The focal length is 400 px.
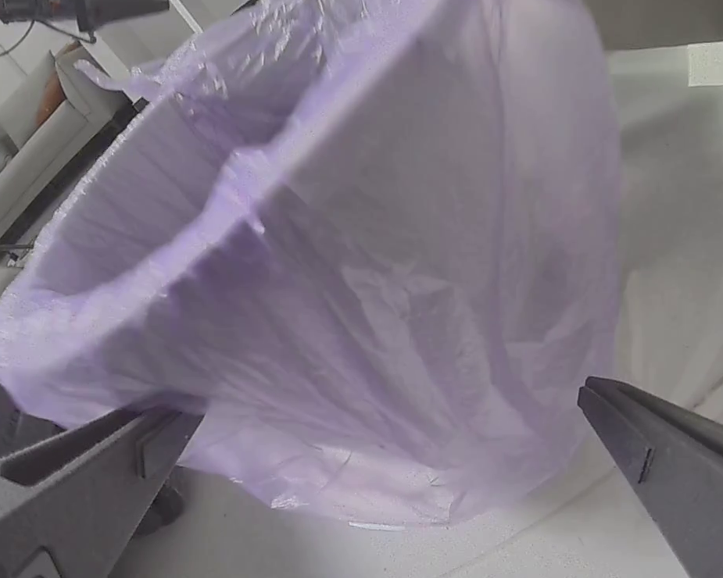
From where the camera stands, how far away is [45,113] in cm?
196.0

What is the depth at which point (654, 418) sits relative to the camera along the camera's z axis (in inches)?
2.73

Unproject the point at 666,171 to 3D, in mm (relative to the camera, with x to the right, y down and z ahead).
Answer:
(242, -81, 261)

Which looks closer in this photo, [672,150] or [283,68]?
[283,68]

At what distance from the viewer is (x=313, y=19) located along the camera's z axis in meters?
0.18

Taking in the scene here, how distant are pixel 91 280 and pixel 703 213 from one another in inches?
14.87

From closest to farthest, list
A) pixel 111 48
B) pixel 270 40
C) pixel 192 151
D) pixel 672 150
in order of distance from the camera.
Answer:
pixel 270 40, pixel 192 151, pixel 672 150, pixel 111 48

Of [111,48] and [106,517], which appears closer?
[106,517]

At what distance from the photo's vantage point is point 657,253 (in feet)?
0.79

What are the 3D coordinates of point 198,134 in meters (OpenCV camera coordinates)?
(-0.098, -0.087, 0.220)

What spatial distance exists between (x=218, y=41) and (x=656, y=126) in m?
0.35

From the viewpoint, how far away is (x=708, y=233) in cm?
22.2

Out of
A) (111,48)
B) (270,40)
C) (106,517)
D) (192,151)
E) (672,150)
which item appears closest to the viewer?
(106,517)

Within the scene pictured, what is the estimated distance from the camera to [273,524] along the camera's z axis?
306 millimetres

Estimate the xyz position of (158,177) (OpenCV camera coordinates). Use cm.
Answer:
(-12.2, -6.1, 22.1)

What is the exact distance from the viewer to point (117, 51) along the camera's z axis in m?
1.79

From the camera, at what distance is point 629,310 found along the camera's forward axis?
23.9 cm

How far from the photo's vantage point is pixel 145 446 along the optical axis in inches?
2.96

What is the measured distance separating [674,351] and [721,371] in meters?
0.03

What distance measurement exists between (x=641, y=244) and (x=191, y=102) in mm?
314

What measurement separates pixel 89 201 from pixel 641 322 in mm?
331

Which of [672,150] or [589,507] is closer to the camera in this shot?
[589,507]

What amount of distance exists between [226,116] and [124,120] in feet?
8.10
